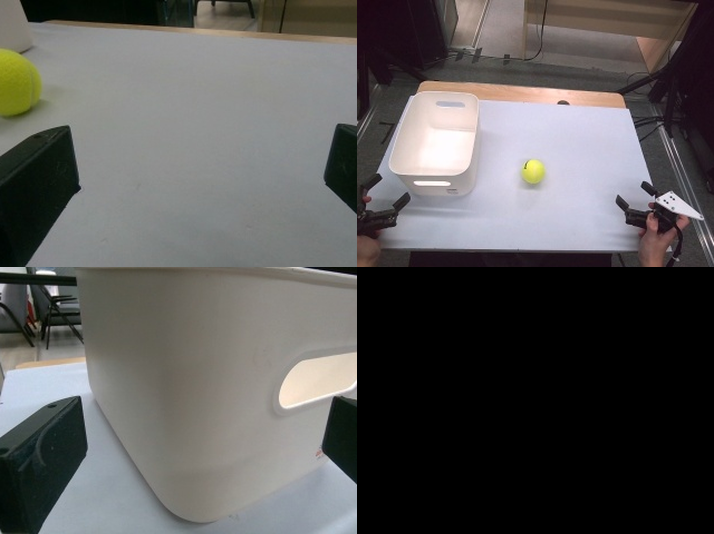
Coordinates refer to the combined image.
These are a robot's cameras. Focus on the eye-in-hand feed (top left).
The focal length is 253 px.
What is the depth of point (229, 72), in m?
0.31
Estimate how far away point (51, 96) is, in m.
0.30
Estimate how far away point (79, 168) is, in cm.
19.6
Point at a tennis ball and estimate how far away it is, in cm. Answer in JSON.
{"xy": [0, 81], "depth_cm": 23.2}
